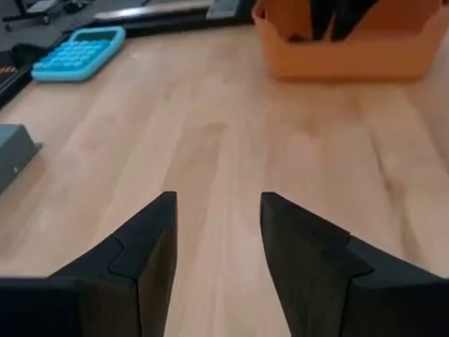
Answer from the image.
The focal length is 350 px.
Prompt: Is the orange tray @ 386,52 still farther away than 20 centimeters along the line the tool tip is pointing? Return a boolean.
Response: True

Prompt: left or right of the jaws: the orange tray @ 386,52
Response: Right

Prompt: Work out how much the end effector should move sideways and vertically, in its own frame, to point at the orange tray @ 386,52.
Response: 19.2 centimeters right, 2.6 centimeters up

